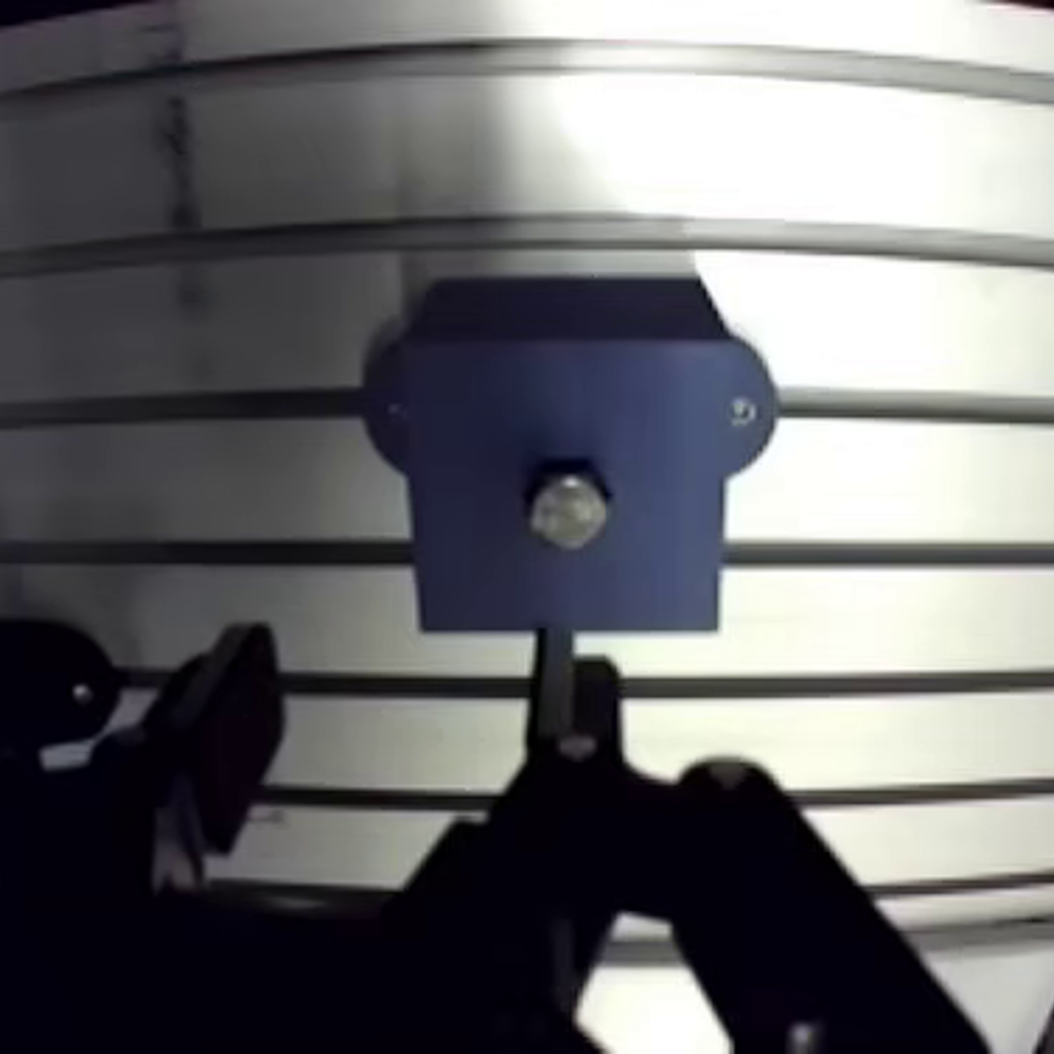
1. I'm about to grab the bolt at x=570, y=511. How wide is it?
1.7 centimeters
2. Estimate depth: the bolt at x=570, y=511.
23.8 centimeters
